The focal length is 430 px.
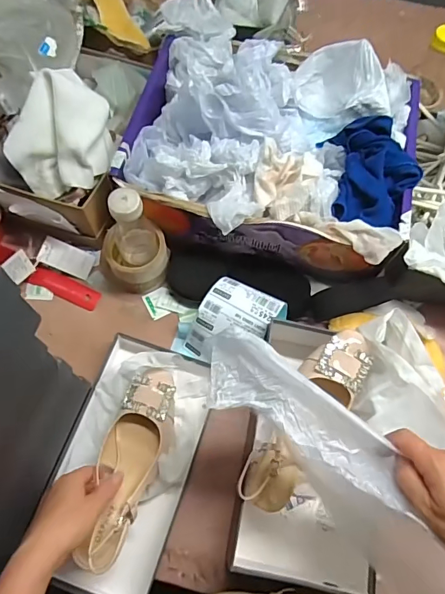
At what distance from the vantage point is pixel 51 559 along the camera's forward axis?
1.281 ft

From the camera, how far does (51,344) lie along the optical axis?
2.105 ft

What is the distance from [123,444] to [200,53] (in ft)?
1.89

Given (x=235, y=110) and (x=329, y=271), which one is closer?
(x=235, y=110)

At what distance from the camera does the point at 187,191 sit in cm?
59.2

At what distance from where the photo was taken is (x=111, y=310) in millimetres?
667

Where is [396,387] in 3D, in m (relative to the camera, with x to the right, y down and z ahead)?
(0.209, 0.109, 0.518)

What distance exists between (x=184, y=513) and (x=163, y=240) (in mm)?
373

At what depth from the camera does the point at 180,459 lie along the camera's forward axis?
553mm

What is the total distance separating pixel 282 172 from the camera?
58.4 cm

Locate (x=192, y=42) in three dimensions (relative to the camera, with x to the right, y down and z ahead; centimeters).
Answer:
(-4.5, -38.9, 66.0)

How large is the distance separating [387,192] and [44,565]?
57.6cm

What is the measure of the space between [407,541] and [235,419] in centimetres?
24.9

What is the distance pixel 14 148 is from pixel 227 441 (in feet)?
1.62

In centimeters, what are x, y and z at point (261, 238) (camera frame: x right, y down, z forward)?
(5.5, -8.4, 61.8)

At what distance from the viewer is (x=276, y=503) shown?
0.49 m

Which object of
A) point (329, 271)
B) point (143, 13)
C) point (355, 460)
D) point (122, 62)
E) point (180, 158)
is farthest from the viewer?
point (143, 13)

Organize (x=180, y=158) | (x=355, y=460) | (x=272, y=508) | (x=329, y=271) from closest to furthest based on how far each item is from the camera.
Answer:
1. (x=355, y=460)
2. (x=272, y=508)
3. (x=180, y=158)
4. (x=329, y=271)

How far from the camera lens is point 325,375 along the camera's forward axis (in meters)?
0.53

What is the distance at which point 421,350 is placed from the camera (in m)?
0.52

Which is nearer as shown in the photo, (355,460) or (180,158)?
(355,460)

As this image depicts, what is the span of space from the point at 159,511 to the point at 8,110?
600mm
